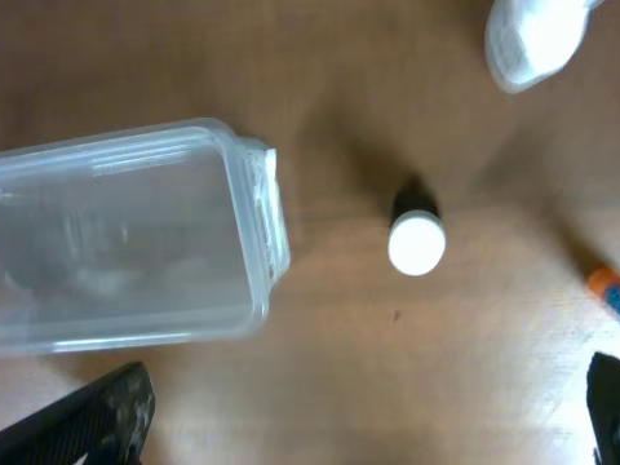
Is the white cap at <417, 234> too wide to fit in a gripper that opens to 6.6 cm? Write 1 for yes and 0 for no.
0
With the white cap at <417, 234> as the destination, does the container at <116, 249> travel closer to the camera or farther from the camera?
Closer
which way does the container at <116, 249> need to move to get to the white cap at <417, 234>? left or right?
Right
